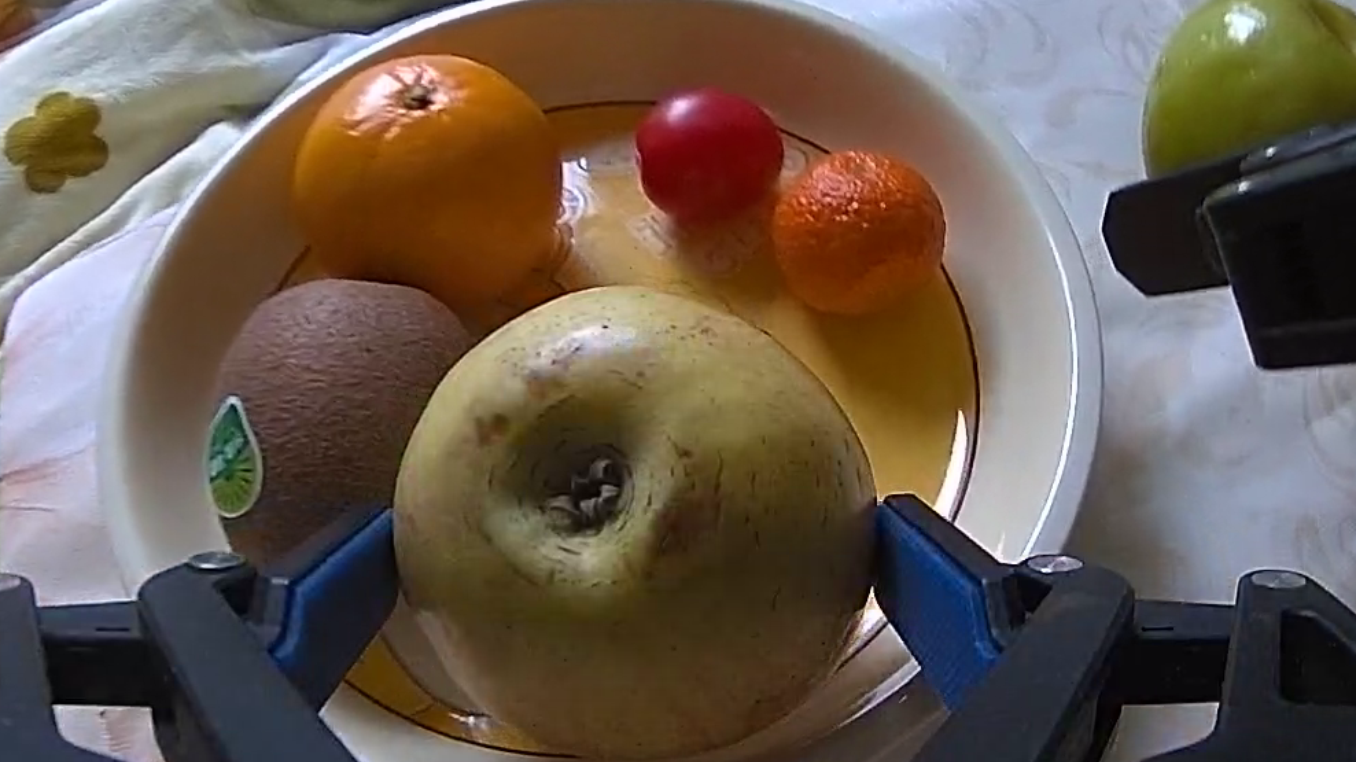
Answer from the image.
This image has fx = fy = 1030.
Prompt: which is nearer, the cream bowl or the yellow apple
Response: The yellow apple is closer.

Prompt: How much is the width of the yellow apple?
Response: Approximately 61 millimetres.

